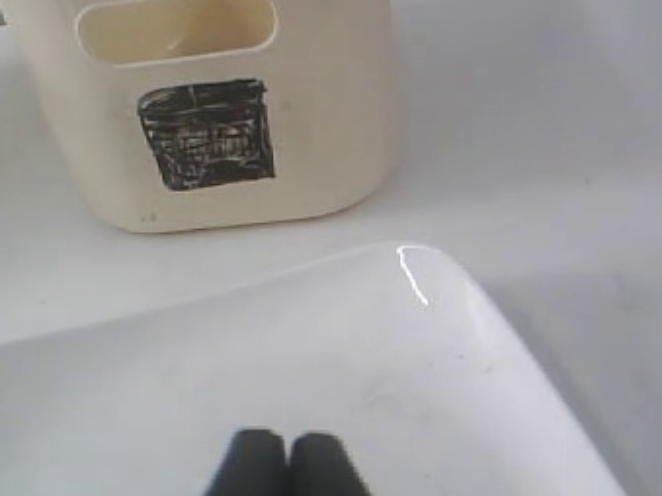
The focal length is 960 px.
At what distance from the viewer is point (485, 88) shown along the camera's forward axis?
541 mm

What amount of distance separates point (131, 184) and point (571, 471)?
23.9 cm

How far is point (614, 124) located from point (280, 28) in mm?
193

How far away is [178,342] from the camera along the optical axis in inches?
15.48

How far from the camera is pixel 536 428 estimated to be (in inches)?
13.12

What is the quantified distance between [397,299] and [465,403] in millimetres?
60

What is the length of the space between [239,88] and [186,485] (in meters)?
0.168

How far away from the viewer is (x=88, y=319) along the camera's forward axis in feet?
1.405

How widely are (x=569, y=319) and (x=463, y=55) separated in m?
0.243

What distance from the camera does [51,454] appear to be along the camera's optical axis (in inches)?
14.10

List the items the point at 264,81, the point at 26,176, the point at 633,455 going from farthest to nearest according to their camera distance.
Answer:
1. the point at 26,176
2. the point at 264,81
3. the point at 633,455

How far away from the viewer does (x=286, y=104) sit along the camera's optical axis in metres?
0.417

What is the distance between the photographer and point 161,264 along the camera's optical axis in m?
0.452

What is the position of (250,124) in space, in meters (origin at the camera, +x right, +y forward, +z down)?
(-0.035, 0.423, -0.055)

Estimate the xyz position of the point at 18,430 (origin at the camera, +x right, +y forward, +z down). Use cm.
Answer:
(-12.0, 36.5, 7.0)

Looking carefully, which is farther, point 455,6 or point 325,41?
point 455,6

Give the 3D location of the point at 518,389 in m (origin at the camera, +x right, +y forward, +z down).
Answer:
(0.066, 0.347, 0.050)

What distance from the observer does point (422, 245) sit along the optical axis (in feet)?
1.424

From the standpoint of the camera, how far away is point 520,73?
21.64 inches

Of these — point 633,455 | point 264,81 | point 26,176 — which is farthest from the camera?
point 26,176

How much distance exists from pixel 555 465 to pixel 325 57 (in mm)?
188

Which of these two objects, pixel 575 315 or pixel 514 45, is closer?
pixel 575 315

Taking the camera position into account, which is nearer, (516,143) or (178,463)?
(178,463)
